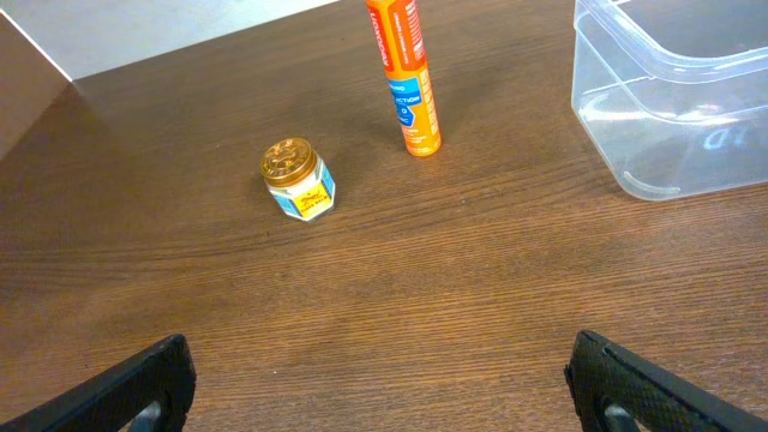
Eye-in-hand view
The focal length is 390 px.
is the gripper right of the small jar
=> Yes.
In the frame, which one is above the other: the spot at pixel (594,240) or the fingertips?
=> The spot at pixel (594,240).
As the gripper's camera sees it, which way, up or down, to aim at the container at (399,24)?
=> Up.
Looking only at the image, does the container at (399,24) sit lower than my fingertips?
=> No.
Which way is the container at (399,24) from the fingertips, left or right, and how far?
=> 0.008 m to the right.
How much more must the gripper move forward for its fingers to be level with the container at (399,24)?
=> Roughly 0.181 m.
